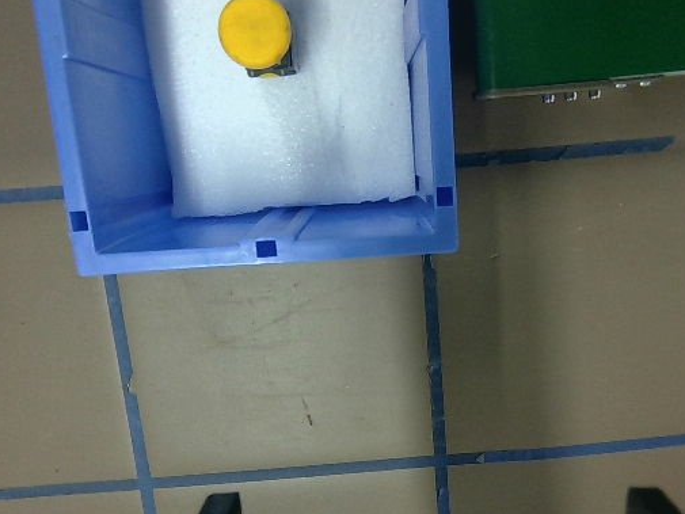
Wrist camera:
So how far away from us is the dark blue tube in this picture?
I can't tell, because I don't see any dark blue tube.
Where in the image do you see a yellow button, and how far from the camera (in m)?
(x=254, y=31), 0.34 metres
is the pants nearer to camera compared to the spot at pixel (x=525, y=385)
No pants in view, so I can't say.
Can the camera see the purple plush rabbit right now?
No
